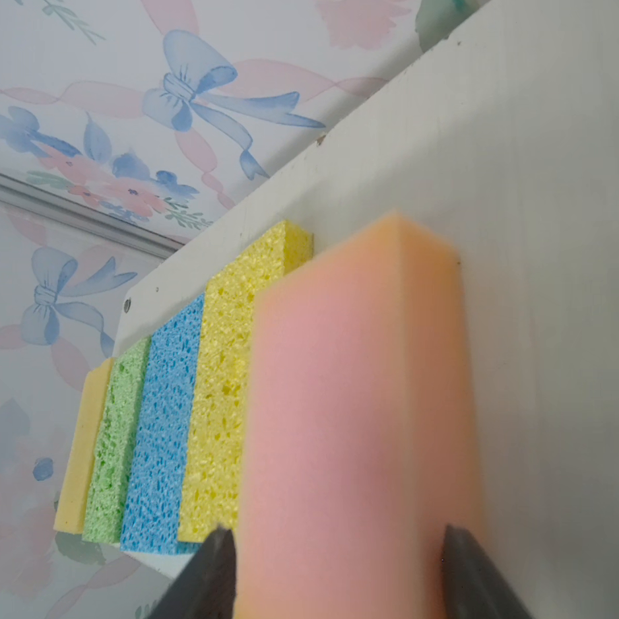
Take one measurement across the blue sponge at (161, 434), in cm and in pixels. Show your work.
Actual size: about 12.1 cm
Edge pixels: (159, 553), (164, 324)
Size in the image = sqrt((164 - 159)^2 + (553 - 324)^2) = 229 px
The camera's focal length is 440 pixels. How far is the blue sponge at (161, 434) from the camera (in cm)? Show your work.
Distance from the camera = focal length * actual size / size in the image = 440 * 12.1 / 229 = 23.2 cm
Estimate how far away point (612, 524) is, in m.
0.090
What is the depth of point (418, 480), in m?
0.102
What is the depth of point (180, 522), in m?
0.197
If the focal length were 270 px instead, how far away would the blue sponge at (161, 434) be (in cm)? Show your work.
Distance from the camera = focal length * actual size / size in the image = 270 * 12.1 / 229 = 14.3 cm
